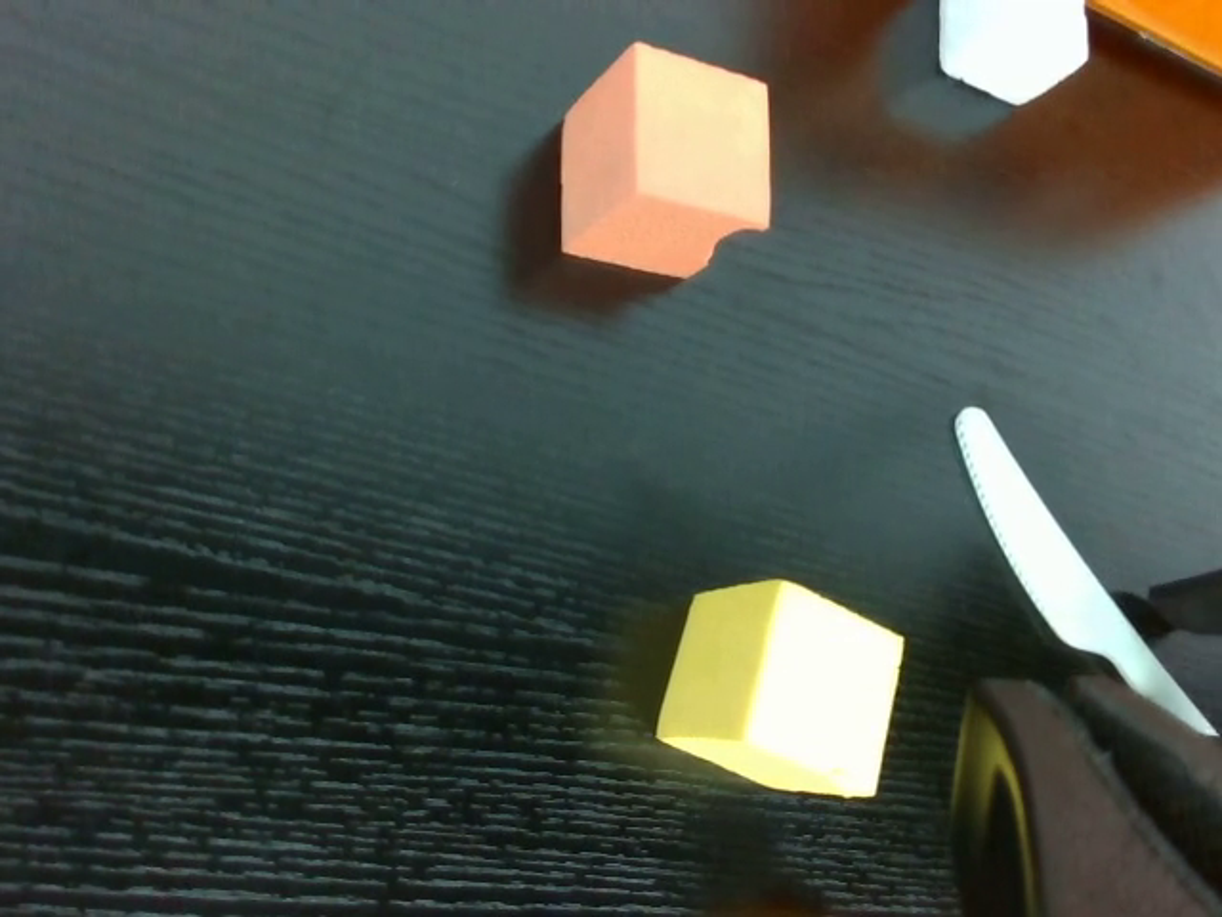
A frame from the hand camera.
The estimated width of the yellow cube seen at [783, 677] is 0.050m.
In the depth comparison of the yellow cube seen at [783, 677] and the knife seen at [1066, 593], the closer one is the yellow cube.
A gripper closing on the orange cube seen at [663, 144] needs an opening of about 0.051m.
